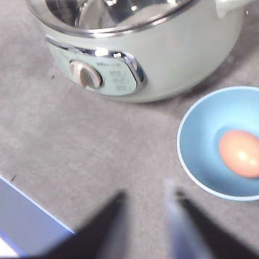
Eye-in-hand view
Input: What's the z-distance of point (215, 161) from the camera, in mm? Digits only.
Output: 349
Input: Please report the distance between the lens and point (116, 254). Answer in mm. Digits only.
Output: 94
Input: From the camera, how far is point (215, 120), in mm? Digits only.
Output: 356
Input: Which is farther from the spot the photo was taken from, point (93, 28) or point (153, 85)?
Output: point (93, 28)
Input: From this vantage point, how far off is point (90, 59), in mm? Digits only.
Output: 343
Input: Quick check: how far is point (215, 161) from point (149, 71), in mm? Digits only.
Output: 120
